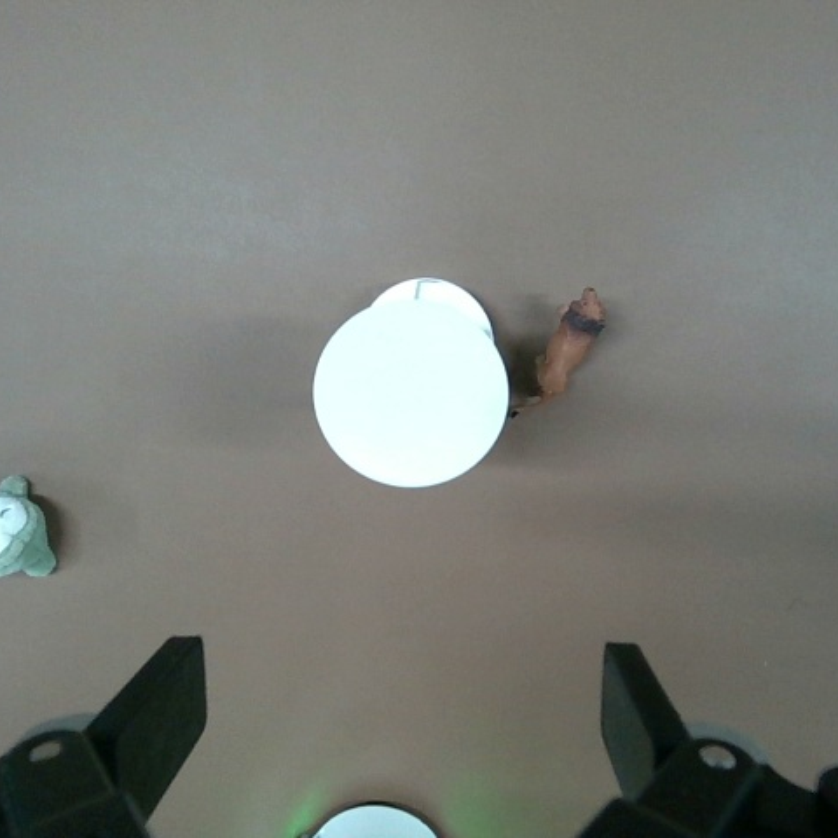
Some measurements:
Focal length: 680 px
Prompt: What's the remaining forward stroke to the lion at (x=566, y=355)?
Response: Around 40.6 centimeters.

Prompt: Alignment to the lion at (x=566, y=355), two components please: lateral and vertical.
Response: Right by 10.8 centimeters, up by 8.6 centimeters.

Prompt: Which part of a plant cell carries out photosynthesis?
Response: The chloroplast

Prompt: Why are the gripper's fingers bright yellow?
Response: They aren't yellow; the gripper's fingers are black.

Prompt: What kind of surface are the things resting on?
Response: A plain brownish-grey surface

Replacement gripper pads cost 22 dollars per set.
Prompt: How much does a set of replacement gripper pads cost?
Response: 22 dollars

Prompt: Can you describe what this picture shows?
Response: A robot's dark gripper is above a plain brownish surface with a bright white round object, a small brown animal figurine and part of a pale green soft toy.

